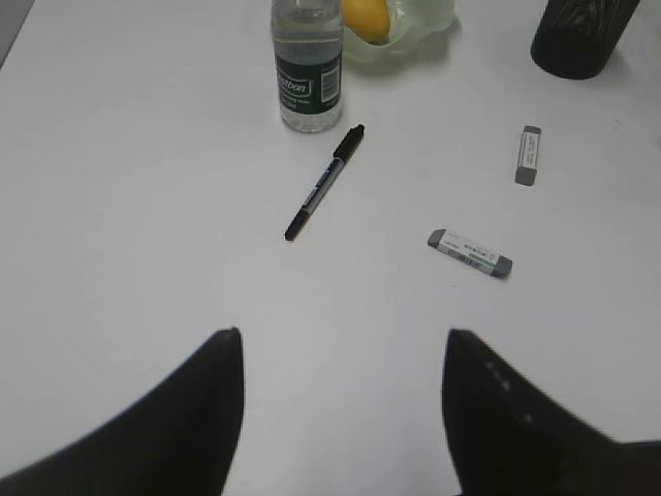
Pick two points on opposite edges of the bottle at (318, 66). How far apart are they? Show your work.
Actual size ≈ 5.6 cm
Edges: (276, 66), (342, 66)
Apparent size = 342 - 276 = 66 px
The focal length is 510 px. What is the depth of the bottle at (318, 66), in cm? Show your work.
Distance from the camera = focal length * actual size / apparent size = 510 * 5.6 / 66 = 43.3 cm
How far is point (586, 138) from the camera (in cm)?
48.0
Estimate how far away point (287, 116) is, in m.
0.47
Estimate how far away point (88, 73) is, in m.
0.52
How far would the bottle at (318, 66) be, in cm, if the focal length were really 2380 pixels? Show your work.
Distance from the camera = focal length * actual size / apparent size = 2380 * 5.6 / 66 = 201.9 cm
